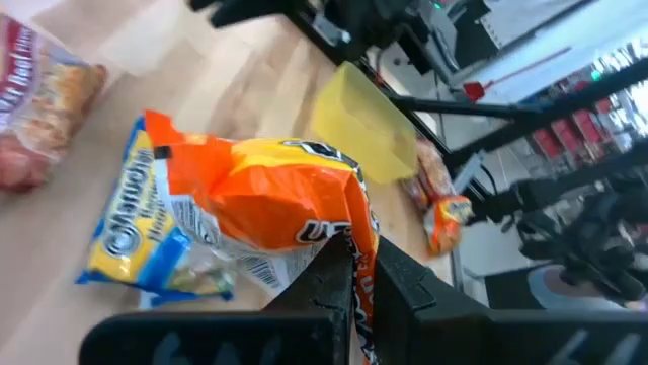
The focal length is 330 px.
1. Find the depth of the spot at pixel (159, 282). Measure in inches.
9.4 in
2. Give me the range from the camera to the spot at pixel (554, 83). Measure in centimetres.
392.5 cm
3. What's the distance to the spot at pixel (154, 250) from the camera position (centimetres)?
23.9 cm
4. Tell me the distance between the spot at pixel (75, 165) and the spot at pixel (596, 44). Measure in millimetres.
4893 mm
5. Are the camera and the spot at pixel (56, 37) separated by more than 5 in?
yes
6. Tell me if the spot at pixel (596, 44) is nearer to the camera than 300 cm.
no
